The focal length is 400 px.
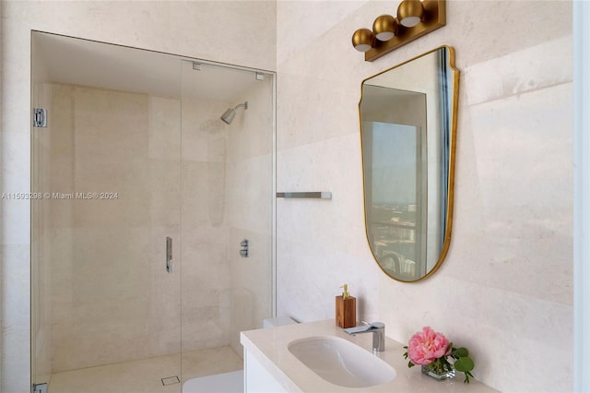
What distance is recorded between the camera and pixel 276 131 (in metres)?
2.70

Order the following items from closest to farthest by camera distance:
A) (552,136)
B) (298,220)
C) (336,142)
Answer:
(552,136) < (336,142) < (298,220)

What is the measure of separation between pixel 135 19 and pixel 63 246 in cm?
139

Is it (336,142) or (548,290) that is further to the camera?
(336,142)

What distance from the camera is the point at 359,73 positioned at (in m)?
1.82

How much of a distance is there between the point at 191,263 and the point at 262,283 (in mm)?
489

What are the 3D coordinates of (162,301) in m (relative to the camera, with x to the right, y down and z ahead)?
(-0.86, 0.68, 2.59)

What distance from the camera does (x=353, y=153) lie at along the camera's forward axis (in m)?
1.85

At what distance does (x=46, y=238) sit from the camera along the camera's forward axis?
227 centimetres

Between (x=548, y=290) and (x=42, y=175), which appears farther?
(x=42, y=175)

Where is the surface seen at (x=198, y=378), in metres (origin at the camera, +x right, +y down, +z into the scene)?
(-0.60, 1.14, 2.50)

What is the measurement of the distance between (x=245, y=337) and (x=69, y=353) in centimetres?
153

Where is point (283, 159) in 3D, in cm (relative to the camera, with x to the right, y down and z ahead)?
(-7, -24, 260)

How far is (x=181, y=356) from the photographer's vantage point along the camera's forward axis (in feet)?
8.20

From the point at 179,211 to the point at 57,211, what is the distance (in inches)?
26.7

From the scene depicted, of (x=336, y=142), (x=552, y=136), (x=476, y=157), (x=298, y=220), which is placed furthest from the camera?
(x=298, y=220)

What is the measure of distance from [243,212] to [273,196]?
0.24 m

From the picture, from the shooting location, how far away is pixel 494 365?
1158mm

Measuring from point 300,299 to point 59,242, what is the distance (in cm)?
146

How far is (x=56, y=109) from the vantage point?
7.54ft

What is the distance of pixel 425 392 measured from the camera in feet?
3.76

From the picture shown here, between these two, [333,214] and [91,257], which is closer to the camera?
[333,214]

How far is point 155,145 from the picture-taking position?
8.30 feet
